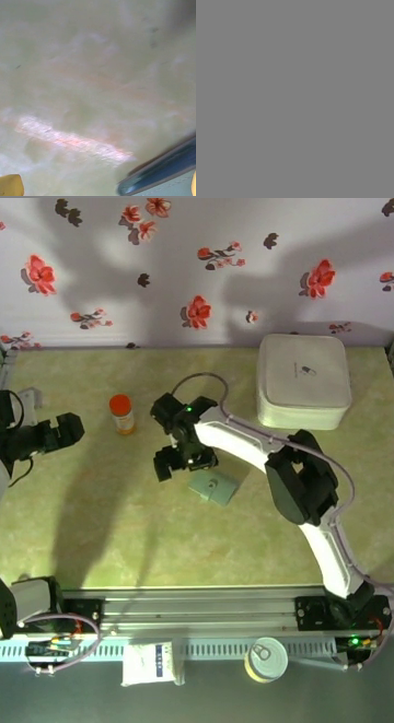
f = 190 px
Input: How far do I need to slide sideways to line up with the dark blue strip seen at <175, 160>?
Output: Roughly 4.3 centimetres right for the dark blue strip seen at <175, 160>.
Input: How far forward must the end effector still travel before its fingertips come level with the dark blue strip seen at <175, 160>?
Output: Approximately 2.4 centimetres.
